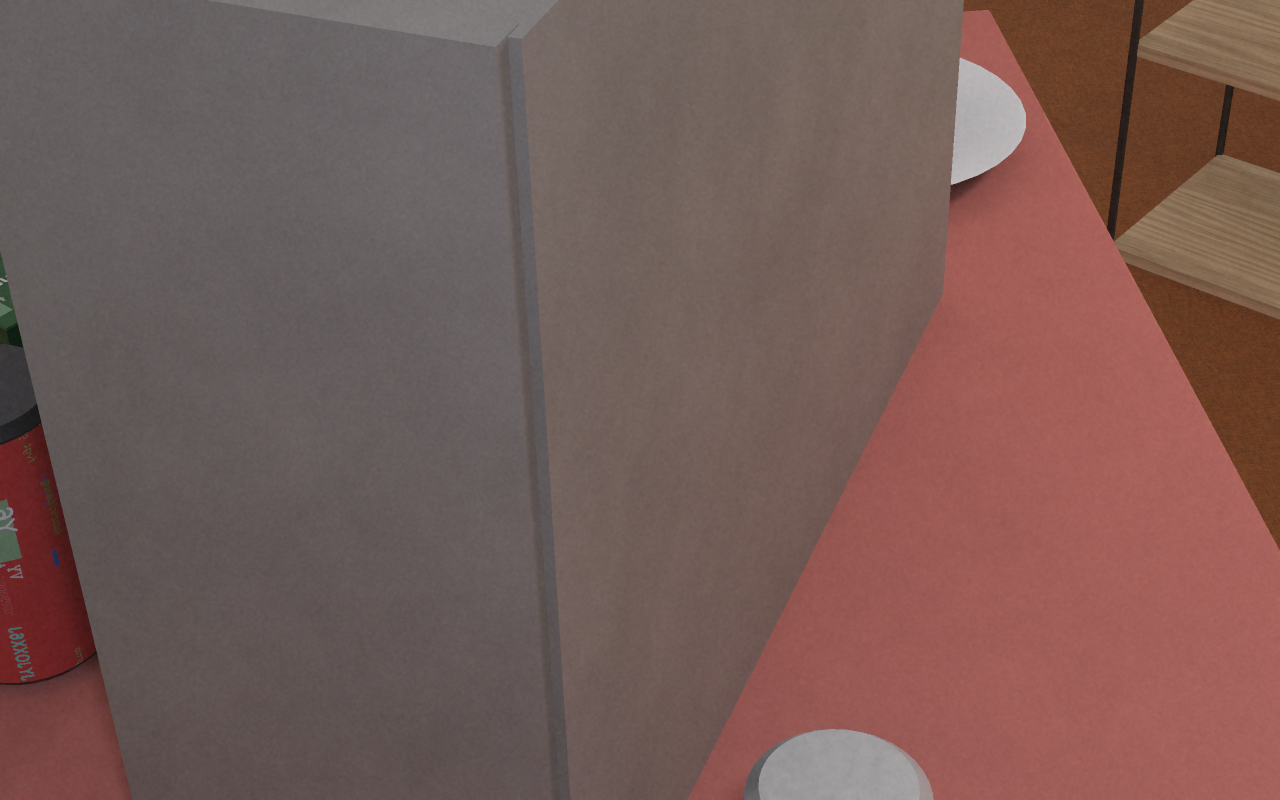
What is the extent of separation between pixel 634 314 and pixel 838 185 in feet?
0.699

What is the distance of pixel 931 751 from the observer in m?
0.786

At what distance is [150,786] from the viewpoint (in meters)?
0.708

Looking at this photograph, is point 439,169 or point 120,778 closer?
point 439,169

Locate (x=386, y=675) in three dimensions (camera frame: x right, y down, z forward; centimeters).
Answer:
(-7.5, 8.2, 62.8)

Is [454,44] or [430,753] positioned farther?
[430,753]

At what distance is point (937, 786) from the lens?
772 millimetres

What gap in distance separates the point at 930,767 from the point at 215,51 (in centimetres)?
40.2

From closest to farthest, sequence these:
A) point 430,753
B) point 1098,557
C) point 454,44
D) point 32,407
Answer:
point 454,44 → point 430,753 → point 32,407 → point 1098,557

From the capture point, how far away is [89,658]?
0.832m

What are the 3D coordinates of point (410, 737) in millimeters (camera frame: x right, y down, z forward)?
(-69, 102, 641)

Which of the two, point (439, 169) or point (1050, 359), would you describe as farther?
point (1050, 359)

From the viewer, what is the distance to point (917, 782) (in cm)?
59.3

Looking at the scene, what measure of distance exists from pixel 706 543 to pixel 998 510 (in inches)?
8.54

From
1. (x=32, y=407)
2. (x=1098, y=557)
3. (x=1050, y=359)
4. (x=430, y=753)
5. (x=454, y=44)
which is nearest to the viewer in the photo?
(x=454, y=44)

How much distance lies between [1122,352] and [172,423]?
52.9 cm

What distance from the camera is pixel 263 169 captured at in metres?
0.533

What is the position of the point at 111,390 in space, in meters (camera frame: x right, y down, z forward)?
(-0.150, -0.003, 0.602)

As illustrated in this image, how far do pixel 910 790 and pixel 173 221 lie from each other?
0.833 feet

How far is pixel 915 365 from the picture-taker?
3.231ft

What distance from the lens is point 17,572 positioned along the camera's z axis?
2.594 feet

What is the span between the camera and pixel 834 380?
85.3cm

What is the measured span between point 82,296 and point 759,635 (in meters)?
0.332
